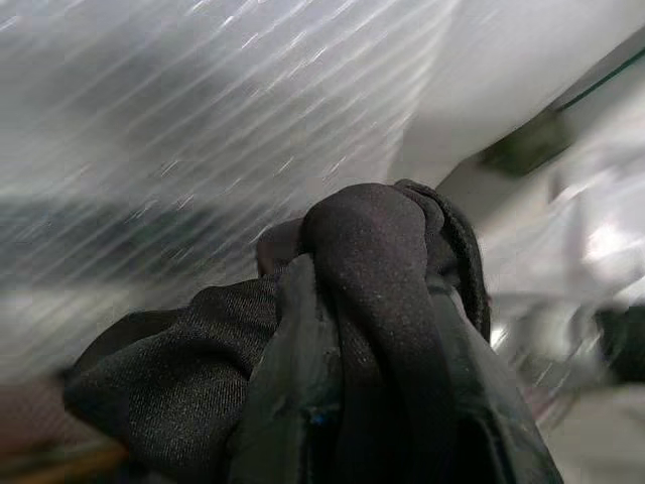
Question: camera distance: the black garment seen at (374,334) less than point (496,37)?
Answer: yes

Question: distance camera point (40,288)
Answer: 17.7 cm

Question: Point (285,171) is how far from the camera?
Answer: 18.1 cm

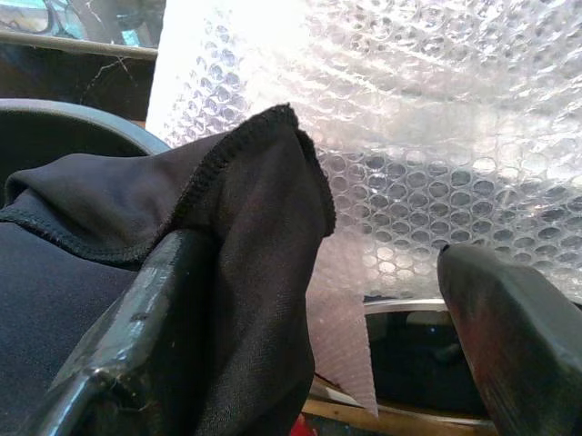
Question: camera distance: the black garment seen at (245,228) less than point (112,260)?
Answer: yes

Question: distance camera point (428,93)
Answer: 14.4 cm

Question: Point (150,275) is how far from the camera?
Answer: 7.0 cm

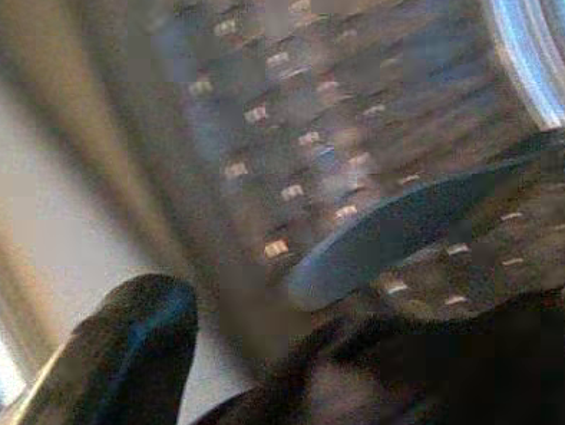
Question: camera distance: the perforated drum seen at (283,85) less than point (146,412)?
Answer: no

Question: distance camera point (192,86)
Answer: 36.4 cm

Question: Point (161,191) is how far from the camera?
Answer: 32.2 cm

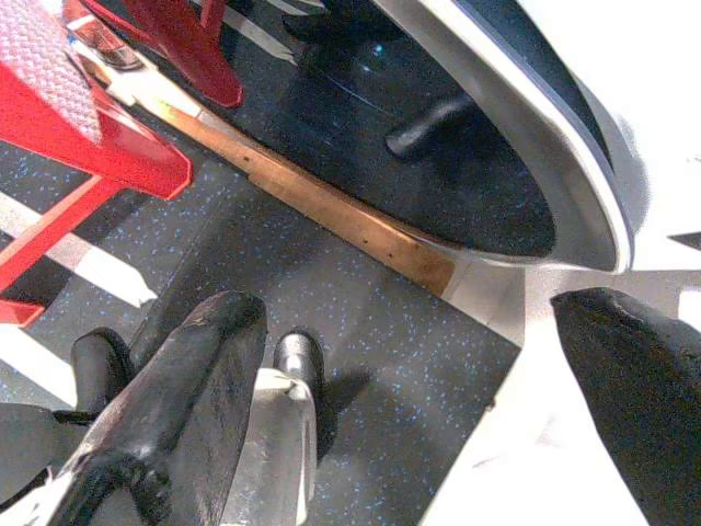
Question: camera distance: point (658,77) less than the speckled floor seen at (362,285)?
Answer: yes

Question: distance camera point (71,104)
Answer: 29.4 cm

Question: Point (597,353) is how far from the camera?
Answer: 8.4 cm

